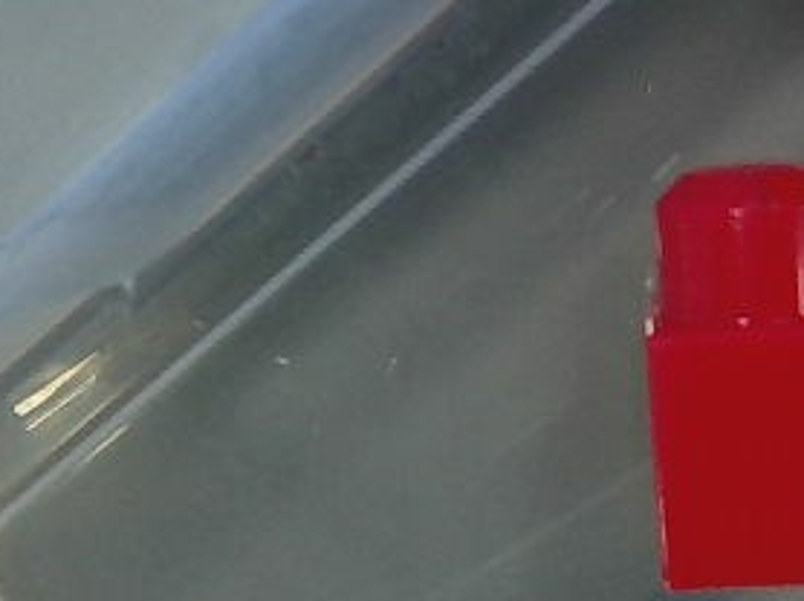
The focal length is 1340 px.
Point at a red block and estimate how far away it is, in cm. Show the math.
Pixel: (762, 345)
Opposite edges: (753, 169), (775, 584)
Size in pixels = √((775 − 753)² + (584 − 169)²) = 416 px
Real size ≈ 5.7 cm
Distance from the camera = focal length × real size / size in pixels = 1340 × 5.7 / 416 = 18.4 cm
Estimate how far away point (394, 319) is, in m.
0.217
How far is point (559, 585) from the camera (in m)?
0.225
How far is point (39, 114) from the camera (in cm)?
13.9
